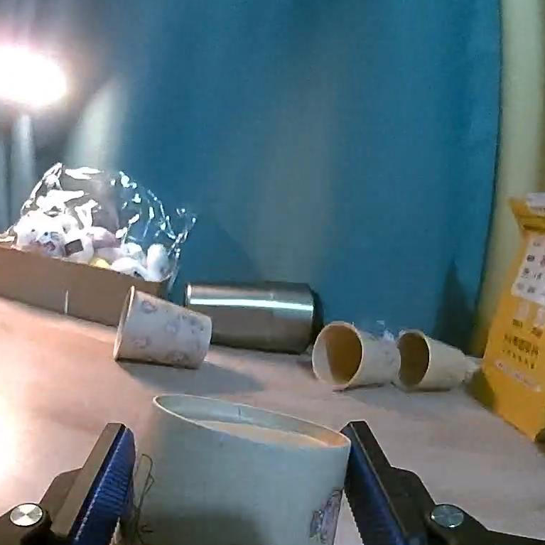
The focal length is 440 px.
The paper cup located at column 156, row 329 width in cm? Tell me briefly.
Something like 5.6 centimeters.
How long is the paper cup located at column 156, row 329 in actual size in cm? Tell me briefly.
My estimate is 8.7 centimeters.
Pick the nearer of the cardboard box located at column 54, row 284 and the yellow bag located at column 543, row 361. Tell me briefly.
The yellow bag, I think.
